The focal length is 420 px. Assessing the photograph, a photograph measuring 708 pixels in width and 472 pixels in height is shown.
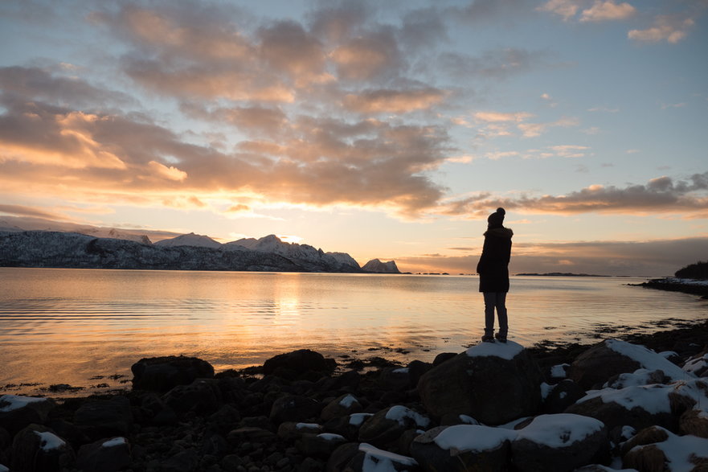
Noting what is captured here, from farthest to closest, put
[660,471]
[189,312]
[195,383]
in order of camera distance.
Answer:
[189,312], [195,383], [660,471]

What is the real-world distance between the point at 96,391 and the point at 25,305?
35864mm

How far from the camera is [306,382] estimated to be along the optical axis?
14.1 metres

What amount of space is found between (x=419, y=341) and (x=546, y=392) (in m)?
17.5

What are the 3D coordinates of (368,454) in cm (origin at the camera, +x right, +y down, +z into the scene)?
(22, 333, 639)

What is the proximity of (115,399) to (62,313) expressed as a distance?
103 ft

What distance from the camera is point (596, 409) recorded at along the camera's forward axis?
7633 millimetres

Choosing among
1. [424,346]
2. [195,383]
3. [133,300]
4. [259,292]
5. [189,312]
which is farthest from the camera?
[259,292]

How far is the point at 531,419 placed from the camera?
8102 mm

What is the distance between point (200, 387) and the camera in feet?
38.2

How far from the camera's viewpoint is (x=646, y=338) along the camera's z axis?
26844 millimetres

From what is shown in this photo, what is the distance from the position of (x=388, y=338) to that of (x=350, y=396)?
17251mm

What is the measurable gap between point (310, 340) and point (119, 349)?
1054 cm

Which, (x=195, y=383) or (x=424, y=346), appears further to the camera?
(x=424, y=346)

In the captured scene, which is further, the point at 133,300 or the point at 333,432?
the point at 133,300

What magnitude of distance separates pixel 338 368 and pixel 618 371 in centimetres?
1121

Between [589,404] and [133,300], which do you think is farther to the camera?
[133,300]

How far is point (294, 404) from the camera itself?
10383 millimetres

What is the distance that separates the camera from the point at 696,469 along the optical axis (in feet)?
17.1

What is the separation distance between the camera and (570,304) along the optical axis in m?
58.7

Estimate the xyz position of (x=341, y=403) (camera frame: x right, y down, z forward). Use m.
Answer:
(-0.31, 4.02, 10.09)

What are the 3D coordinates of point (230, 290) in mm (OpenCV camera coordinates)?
(-23332, 10303, 79125)

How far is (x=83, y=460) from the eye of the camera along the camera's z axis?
7.56 m
